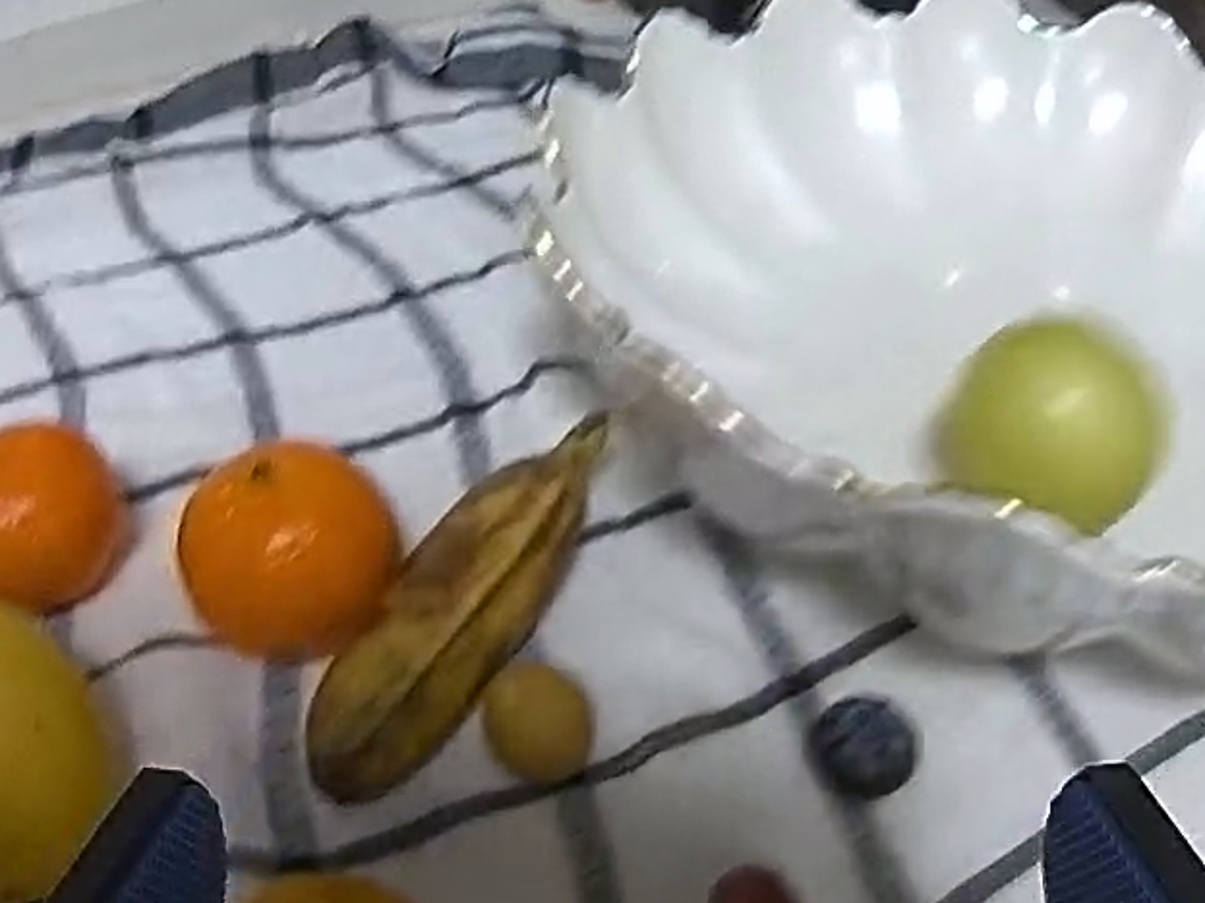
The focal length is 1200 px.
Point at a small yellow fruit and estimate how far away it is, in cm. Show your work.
Pixel: (540, 718)
Endpoints: (481, 703), (593, 740)
Size in pixels = sqrt((593 - 481)^2 + (740 - 703)^2) = 118 px
Real size: about 2.2 cm
Distance from the camera = focal length * real size / size in pixels = 1200 * 2.2 / 118 = 22.4 cm
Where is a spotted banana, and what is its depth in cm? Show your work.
Pixel: (467, 606)
Endpoints: (405, 560), (519, 650)
Size in pixels = sqrt((519 - 405)^2 + (650 - 560)^2) = 145 px
Real size: about 2.8 cm
Distance from the camera = focal length * real size / size in pixels = 1200 * 2.8 / 145 = 23.2 cm
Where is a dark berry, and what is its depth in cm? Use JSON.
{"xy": [863, 741], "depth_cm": 21.5}
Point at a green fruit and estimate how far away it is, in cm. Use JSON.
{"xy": [1053, 422], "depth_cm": 22.7}
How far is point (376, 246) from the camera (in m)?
0.375
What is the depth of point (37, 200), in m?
0.394
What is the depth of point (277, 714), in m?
0.233
